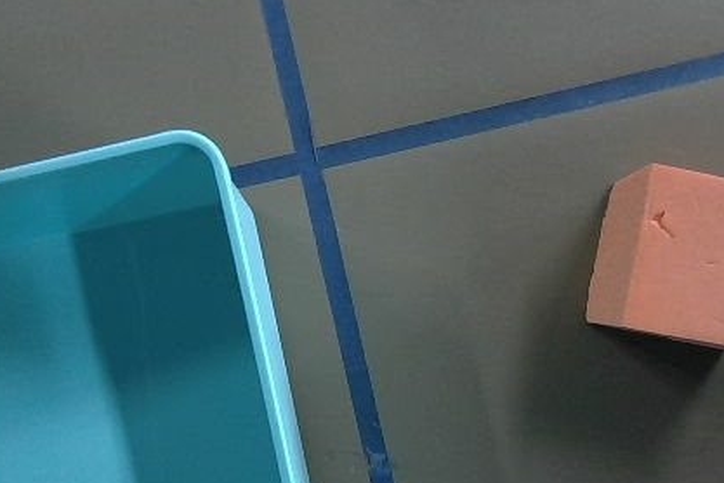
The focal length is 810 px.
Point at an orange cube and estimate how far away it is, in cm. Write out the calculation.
Position in the image: (704, 254)
Endpoints: (687, 339), (718, 178)
Size in the image = √((718 - 687)² + (339 - 178)²) = 164 px
True size ≈ 6.0 cm
Distance from the camera = focal length · true size / size in the image = 810 · 6.0 / 164 = 29.6 cm
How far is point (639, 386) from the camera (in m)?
0.35
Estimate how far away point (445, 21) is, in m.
0.36
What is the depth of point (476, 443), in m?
0.35
